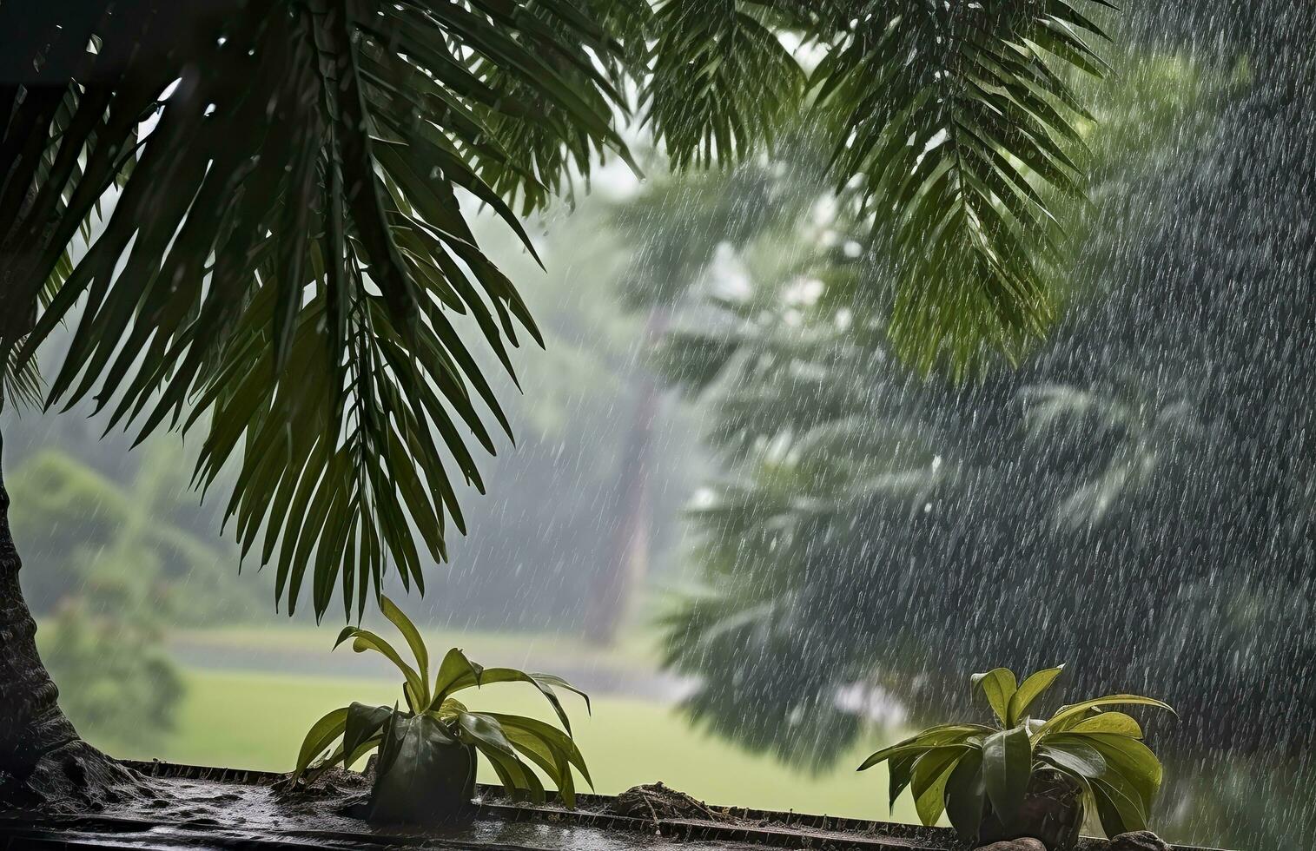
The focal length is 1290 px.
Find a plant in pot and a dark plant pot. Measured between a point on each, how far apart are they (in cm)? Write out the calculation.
Plant in pot: pixel (439, 736), depth ≈ 156.8 cm
Dark plant pot: pixel (428, 788), depth ≈ 155.4 cm
Offset across the image ≈ 6.0 cm
Depth offset = 156.8 − 155.4 = 1.4 cm
Straight-line distance = √(offset across the image² + depth offset²) = √(6.0² + 1.4²) = 6.2 cm
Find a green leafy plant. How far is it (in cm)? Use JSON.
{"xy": [1025, 753], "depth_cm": 151.5}
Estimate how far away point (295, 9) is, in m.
1.32
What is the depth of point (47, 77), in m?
1.36
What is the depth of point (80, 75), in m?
1.37
